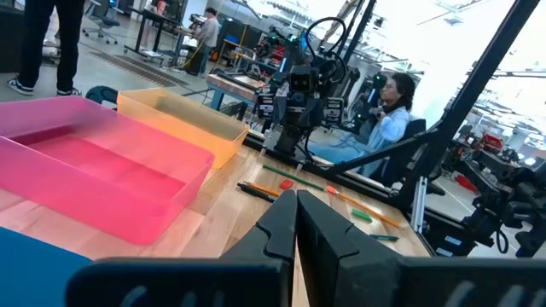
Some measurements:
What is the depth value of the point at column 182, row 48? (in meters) 4.840
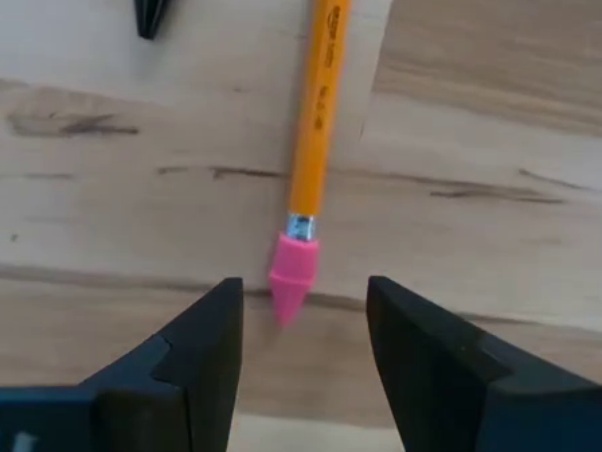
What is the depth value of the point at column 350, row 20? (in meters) 0.105
